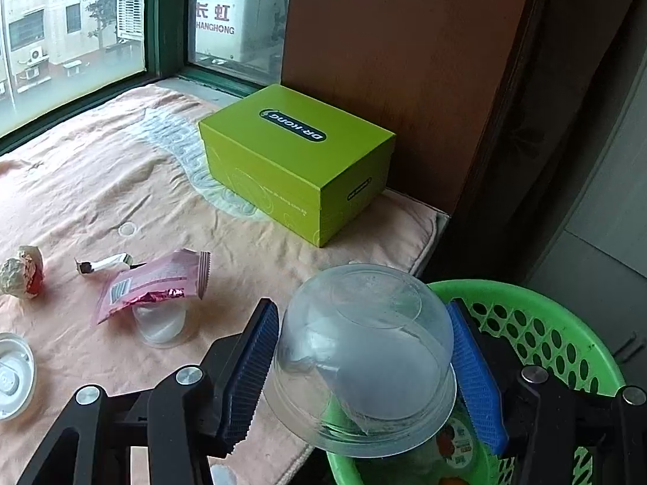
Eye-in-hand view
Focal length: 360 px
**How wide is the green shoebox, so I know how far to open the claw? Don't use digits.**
sixteen centimetres

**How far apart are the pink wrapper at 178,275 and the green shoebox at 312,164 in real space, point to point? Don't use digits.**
seventeen centimetres

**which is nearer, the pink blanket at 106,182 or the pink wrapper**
the pink wrapper

